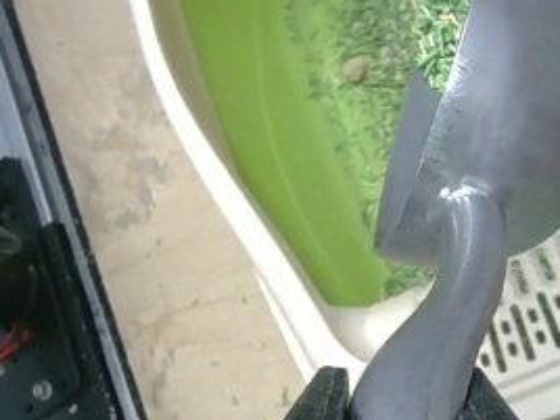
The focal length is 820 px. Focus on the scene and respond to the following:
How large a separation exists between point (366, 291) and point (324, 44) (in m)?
0.187

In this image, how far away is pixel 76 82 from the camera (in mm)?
665

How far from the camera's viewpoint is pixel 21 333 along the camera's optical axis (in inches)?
24.89

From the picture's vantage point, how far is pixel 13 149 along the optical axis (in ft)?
2.253

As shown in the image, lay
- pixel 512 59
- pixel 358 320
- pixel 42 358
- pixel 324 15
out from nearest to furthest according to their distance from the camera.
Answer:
pixel 512 59 < pixel 358 320 < pixel 324 15 < pixel 42 358

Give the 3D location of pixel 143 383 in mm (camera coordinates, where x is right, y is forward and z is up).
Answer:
(-93, 578, -120)

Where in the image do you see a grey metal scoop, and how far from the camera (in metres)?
(504,153), 0.164 metres

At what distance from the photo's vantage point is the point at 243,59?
51.3 centimetres

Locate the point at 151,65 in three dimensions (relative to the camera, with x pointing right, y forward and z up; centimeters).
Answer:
(-5.8, 40.1, 6.6)

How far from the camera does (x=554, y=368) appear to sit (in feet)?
1.040

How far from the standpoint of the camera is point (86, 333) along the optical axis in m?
0.608

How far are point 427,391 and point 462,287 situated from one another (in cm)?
2.8

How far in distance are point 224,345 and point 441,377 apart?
16.77 inches

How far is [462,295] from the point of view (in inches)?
5.49

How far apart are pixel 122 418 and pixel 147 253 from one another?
11.6 cm

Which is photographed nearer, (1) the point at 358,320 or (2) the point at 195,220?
(1) the point at 358,320

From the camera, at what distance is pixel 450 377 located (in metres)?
0.123

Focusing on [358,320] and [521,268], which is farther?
[358,320]
